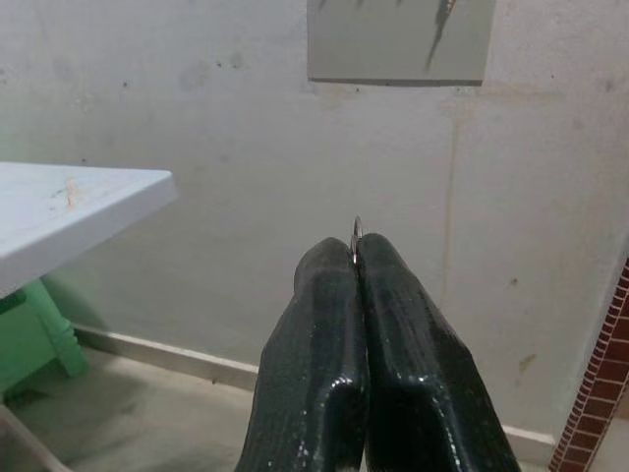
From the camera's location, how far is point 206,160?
0.862 meters

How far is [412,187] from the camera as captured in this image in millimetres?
742

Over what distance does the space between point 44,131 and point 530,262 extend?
111.7 centimetres

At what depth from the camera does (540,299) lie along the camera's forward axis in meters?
0.756

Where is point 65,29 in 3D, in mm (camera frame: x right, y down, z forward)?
(-523, -422, 842)

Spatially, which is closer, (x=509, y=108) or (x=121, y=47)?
(x=509, y=108)

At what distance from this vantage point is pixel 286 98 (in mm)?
751

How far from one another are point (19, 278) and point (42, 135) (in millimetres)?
692

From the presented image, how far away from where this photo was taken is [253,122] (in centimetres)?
79.4

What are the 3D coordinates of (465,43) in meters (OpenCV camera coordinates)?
(0.236, -0.290, 0.619)

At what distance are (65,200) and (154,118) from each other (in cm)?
35.7

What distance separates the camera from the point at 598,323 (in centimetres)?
73.9

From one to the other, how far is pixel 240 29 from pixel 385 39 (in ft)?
0.884

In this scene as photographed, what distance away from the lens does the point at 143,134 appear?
88.4 centimetres

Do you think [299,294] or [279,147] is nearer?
[299,294]

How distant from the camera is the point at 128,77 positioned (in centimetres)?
84.2

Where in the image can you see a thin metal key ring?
(356, 233)

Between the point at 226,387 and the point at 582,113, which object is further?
the point at 226,387
